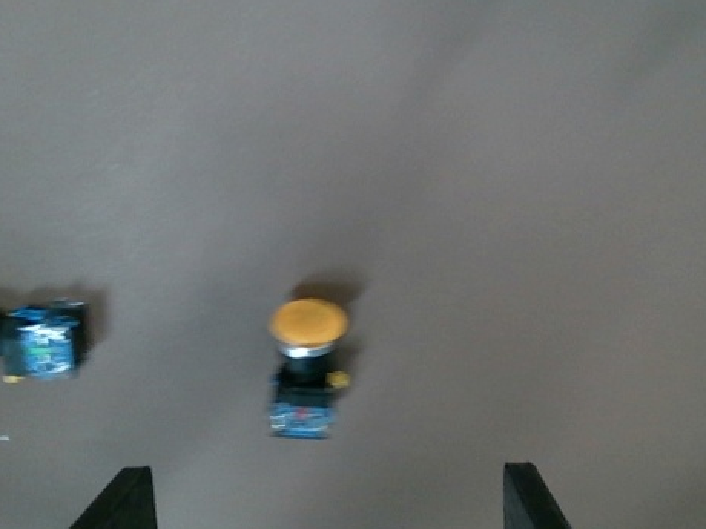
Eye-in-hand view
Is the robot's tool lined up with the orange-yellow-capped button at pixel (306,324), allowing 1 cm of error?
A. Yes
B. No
B

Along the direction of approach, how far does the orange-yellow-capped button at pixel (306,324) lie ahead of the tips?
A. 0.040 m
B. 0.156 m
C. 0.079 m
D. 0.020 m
B

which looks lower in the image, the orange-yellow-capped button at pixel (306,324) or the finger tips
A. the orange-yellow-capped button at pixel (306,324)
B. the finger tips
B

